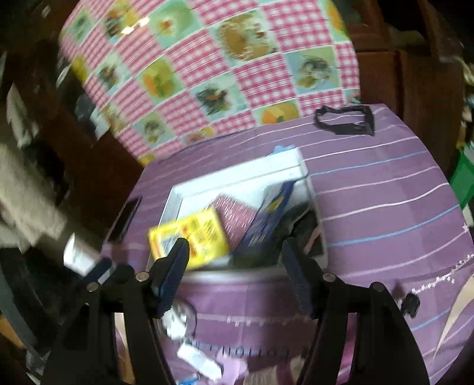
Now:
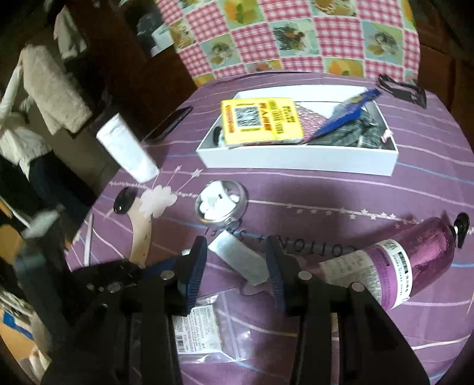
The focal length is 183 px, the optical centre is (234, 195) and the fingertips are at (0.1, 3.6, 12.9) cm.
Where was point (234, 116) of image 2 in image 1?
[161, 249]
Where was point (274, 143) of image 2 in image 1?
[202, 268]
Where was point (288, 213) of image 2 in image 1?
[228, 326]
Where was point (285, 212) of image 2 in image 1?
[226, 325]
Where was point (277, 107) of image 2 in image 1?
[199, 226]
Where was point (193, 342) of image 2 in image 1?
out of view
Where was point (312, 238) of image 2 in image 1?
[250, 345]
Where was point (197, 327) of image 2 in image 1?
out of view
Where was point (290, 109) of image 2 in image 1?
[212, 223]
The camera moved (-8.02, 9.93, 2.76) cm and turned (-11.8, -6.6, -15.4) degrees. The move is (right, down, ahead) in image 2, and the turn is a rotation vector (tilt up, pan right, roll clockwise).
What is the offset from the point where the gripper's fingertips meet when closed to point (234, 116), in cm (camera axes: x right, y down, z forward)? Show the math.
Match in image 1: (161, 249)
Lens distortion: too large to triangulate
Depth ≈ 21.8 cm
Right of the camera ≈ 0.0 cm
Down from the camera ≈ -10.1 cm
Offset = (right, down, depth) − fingertips = (0.0, -10.1, 21.8) − (0.1, 3.6, 12.9) = (-0.1, -13.7, 8.9) cm
Is that point where the fingertips would close? no
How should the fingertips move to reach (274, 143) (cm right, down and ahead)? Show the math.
Match in image 1: (202, 268)
Lens distortion: too large to triangulate
Depth ≈ 22.2 cm
Right of the camera ≈ 5.0 cm
Down from the camera ≈ -6.6 cm
Offset = (right, down, depth) − fingertips = (5.0, -6.6, 22.2) − (0.1, 3.6, 12.9) = (4.9, -10.2, 9.3) cm
Is that point where the fingertips would close? no
